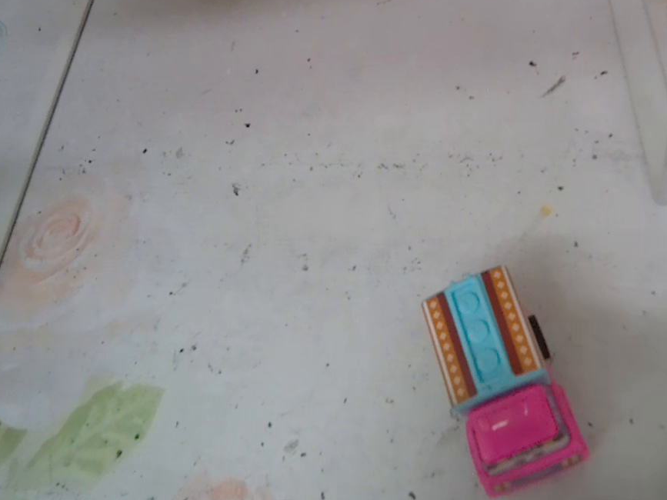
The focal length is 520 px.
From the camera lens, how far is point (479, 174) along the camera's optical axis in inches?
7.13

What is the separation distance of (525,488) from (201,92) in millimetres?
214

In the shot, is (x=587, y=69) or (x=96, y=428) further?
(x=96, y=428)

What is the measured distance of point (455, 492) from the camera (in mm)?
145

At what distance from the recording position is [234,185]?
0.755 feet

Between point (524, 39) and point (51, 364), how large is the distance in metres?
0.220

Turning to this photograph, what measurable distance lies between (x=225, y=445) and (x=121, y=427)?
1.72 inches

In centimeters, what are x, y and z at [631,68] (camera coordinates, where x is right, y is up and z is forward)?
(10.9, 6.2, 16.9)

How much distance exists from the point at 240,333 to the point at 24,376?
0.093 meters

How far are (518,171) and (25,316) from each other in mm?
208

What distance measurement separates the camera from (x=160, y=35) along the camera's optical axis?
29.5 centimetres

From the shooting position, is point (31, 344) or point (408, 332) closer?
point (408, 332)

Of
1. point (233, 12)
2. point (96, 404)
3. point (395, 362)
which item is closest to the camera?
point (395, 362)

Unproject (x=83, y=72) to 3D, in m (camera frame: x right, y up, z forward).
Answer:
(-0.123, 0.087, 0.308)

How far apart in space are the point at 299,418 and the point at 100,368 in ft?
0.286

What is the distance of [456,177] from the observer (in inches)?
7.27

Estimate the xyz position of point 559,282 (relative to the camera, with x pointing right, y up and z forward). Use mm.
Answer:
(72, -10, 153)

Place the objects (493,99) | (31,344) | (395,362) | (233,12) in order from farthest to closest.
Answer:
1. (233,12)
2. (31,344)
3. (493,99)
4. (395,362)

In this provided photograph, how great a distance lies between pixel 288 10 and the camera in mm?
263

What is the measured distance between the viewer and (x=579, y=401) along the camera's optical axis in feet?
0.451

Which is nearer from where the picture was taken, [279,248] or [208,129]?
[279,248]

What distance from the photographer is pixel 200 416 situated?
193 mm

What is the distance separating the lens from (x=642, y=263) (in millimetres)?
143
